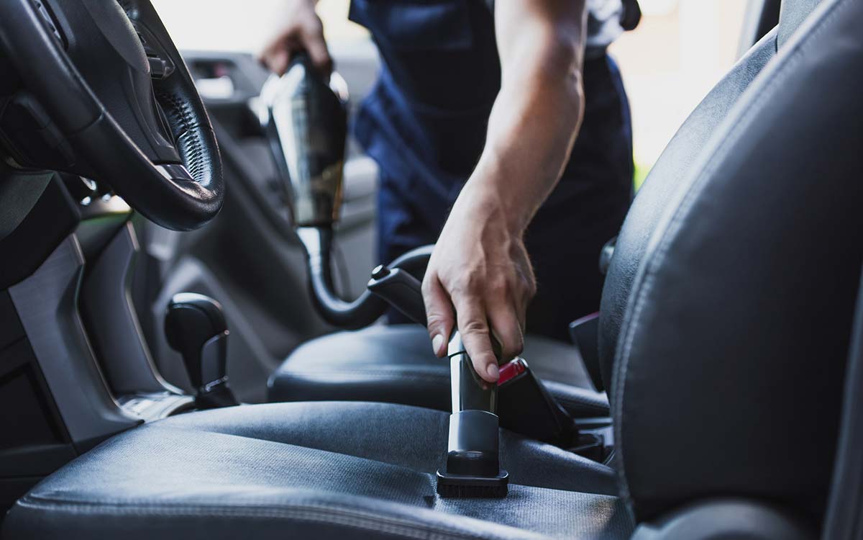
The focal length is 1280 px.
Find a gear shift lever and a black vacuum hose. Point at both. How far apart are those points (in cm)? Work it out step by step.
Gear shift lever: at (201, 346), depth ≈ 159.6 cm
Black vacuum hose: at (324, 281), depth ≈ 192.8 cm
Gap in the image plane ≈ 14.9 cm
Depth gap = 192.8 − 159.6 = 33.2 cm
Distance = √(gap in the image plane² + depth gap²) = √(14.9² + 33.2²) = 36.4 cm
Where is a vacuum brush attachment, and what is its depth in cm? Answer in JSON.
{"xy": [465, 402], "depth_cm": 131.8}
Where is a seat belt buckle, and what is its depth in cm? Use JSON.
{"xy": [531, 407], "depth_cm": 147.1}
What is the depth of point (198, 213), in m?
1.25
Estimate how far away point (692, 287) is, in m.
1.08
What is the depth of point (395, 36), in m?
1.98
